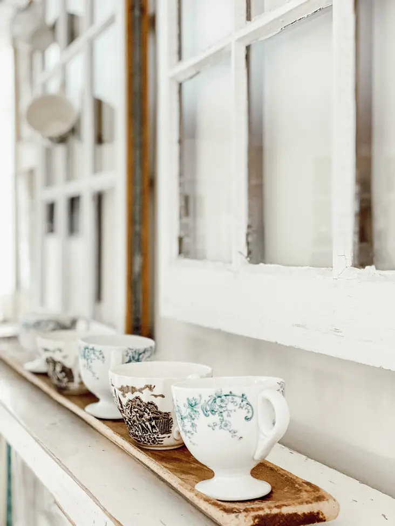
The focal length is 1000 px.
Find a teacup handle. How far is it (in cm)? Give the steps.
Pixel: (278, 426)
Edge pixels: (264, 458), (277, 390)
Apparent size = sqrt((277 - 264)**2 + (458 - 390)**2) = 69 px
True size ~ 5.1 cm
Depth = focal length * true size / apparent size = 1000 * 5.1 / 69 = 73.9 cm
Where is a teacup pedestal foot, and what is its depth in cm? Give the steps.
Pixel: (234, 488)
Edge pixels: (195, 488), (271, 488)
Apparent size = 271 - 195 = 76 px
True size ~ 5.9 cm
Depth = focal length * true size / apparent size = 1000 * 5.9 / 76 = 77.6 cm
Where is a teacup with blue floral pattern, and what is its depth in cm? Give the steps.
Pixel: (231, 429)
Edge pixels: (227, 377), (236, 500)
Apparent size = sqrt((236 - 227)**2 + (500 - 377)**2) = 123 px
True size ~ 9.4 cm
Depth = focal length * true size / apparent size = 1000 * 9.4 / 123 = 76.4 cm
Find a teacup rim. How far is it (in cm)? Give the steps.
Pixel: (215, 387)
Edge pixels: (171, 386), (283, 379)
Apparent size = sqrt((283 - 171)**2 + (386 - 379)**2) = 112 px
True size ~ 9.0 cm
Depth = focal length * true size / apparent size = 1000 * 9.0 / 112 = 80.4 cm
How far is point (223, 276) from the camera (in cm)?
100.3
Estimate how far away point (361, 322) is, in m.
0.81
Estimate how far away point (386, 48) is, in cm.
83.6
